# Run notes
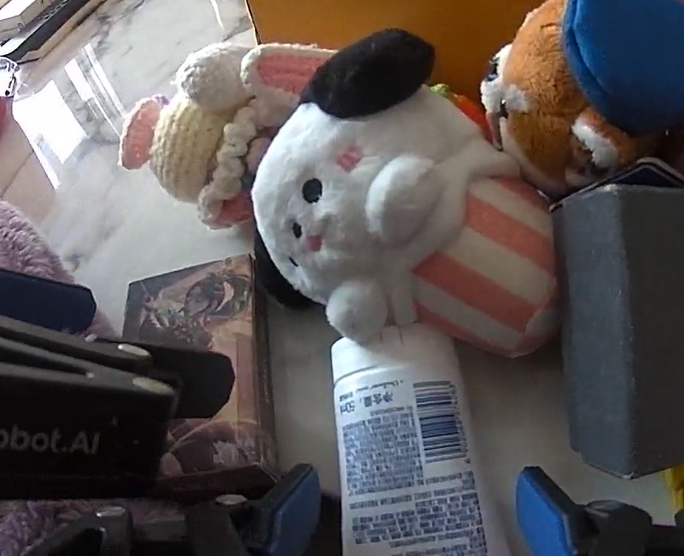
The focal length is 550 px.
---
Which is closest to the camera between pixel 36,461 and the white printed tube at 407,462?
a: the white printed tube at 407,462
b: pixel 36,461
b: pixel 36,461
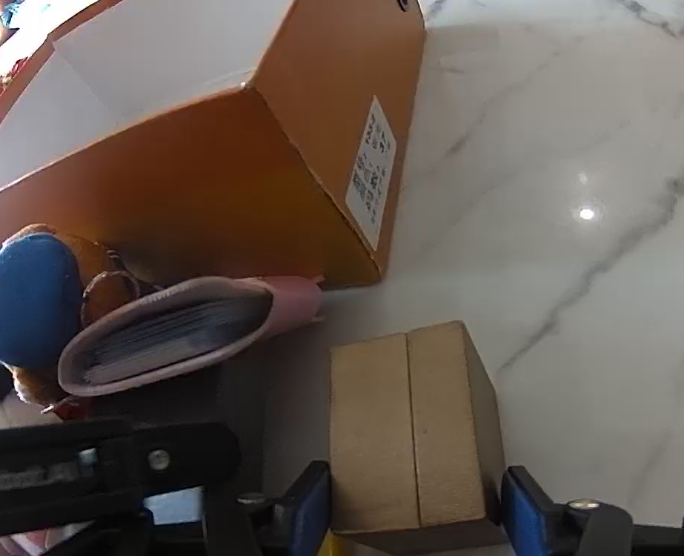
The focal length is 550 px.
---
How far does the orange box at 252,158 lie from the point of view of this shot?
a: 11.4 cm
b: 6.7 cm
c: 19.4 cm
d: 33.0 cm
c: 19.4 cm
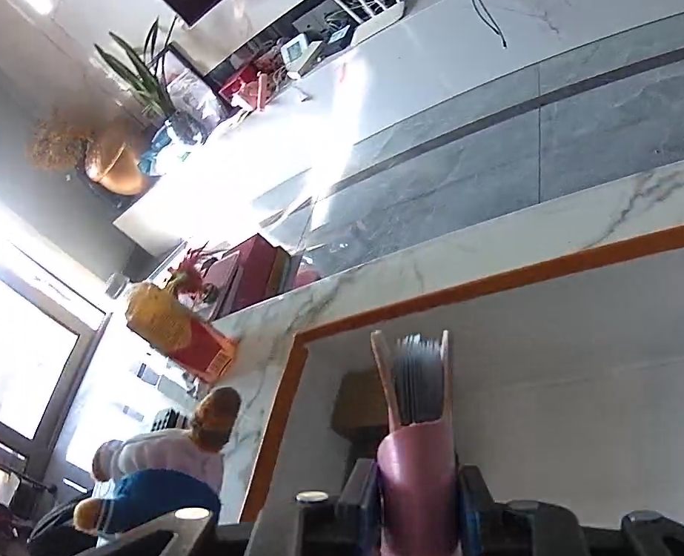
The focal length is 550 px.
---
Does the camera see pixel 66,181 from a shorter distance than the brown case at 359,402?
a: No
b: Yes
a: No
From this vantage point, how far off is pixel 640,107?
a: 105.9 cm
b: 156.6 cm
a: 105.9 cm
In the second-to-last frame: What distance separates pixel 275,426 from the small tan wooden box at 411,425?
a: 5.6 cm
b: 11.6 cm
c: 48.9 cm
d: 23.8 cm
b: 11.6 cm
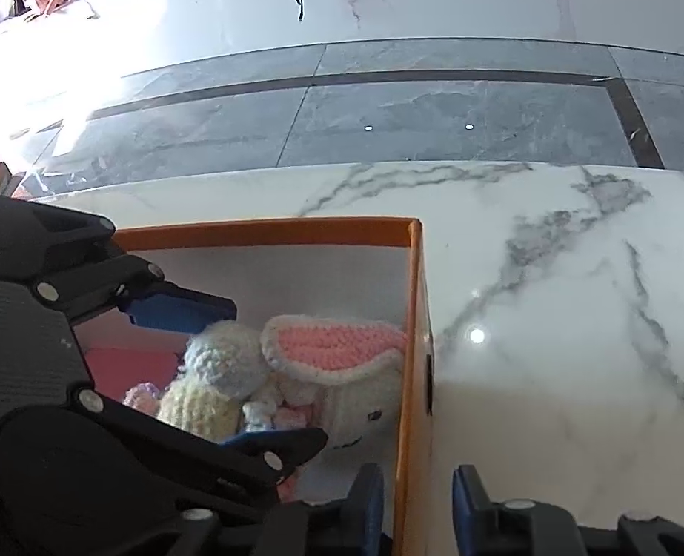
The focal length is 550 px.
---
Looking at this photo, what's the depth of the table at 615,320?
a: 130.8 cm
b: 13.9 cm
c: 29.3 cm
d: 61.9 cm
c: 29.3 cm
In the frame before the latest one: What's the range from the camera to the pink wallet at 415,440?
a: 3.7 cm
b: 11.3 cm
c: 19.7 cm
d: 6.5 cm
b: 11.3 cm
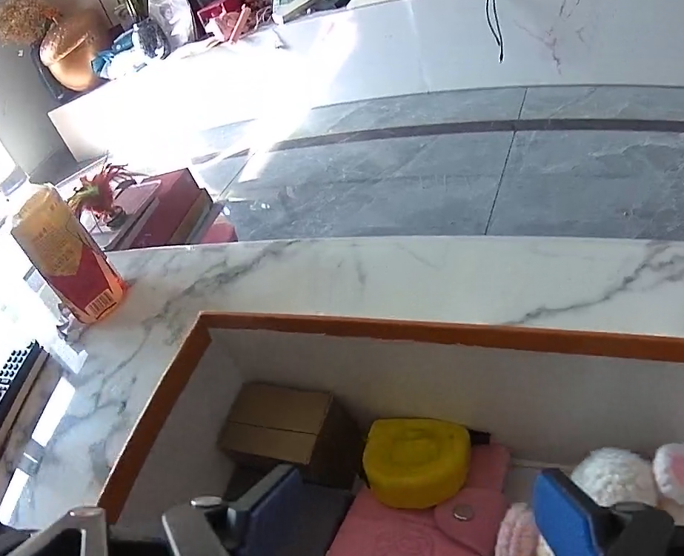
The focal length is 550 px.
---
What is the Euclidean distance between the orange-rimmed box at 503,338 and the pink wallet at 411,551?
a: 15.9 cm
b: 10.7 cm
b: 10.7 cm
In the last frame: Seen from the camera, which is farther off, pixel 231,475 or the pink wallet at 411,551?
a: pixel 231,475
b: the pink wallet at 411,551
a: pixel 231,475
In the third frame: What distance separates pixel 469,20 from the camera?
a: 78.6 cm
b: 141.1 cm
b: 141.1 cm
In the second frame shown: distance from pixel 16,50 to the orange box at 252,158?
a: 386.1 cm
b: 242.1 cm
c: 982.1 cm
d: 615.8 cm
b: 242.1 cm
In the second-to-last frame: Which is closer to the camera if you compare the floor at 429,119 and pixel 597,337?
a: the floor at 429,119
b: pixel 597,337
b: pixel 597,337
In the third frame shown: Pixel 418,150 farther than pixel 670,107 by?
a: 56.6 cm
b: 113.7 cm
a: 56.6 cm
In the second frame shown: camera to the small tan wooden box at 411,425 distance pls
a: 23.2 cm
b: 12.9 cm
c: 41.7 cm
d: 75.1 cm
b: 12.9 cm
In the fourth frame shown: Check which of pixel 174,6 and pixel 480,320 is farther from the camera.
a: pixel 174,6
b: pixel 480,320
a: pixel 174,6
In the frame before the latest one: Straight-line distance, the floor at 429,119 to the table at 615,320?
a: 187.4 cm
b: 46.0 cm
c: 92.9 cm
c: 92.9 cm
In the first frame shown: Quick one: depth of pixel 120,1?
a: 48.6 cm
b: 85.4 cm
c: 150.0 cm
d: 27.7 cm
a: 48.6 cm
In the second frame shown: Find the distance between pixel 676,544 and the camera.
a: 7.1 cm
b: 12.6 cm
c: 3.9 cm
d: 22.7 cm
a: 7.1 cm
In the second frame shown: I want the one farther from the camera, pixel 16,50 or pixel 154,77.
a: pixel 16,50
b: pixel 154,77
a: pixel 16,50
